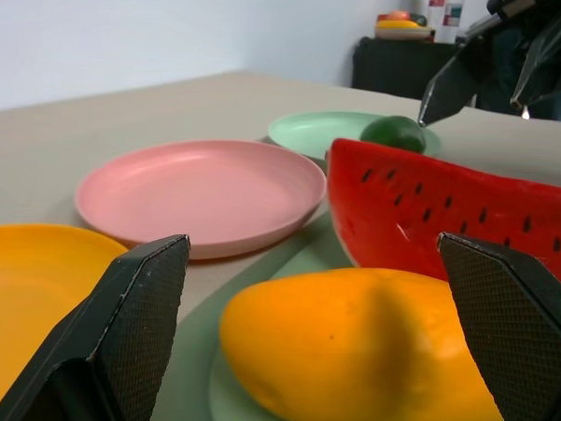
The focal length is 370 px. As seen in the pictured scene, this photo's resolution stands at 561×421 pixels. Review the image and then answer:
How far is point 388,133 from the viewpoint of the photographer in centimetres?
34.4

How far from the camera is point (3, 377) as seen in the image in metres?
0.16

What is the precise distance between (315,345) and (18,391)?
80 mm

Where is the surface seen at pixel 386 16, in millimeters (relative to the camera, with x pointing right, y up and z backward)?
(326, 595, -1115)

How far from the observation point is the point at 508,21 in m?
0.20

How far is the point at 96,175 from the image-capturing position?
1.045 feet

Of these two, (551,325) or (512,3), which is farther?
(512,3)

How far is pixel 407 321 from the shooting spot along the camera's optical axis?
11.4 centimetres

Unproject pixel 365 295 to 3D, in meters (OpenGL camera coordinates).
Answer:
(0.029, -0.029, -0.124)

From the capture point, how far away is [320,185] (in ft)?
1.00

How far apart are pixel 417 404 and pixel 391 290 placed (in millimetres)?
36

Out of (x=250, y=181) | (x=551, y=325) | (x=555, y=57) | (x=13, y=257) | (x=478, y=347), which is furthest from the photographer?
(x=250, y=181)

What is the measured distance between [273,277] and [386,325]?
110 mm

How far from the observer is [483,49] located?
8.69 inches

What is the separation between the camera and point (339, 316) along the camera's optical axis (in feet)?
0.39

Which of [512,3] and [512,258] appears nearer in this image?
[512,258]

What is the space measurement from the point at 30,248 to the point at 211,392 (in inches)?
6.54

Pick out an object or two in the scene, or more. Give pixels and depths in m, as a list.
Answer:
- lime (396, 133): 0.341 m
- mint green plate (329, 131): 0.488 m
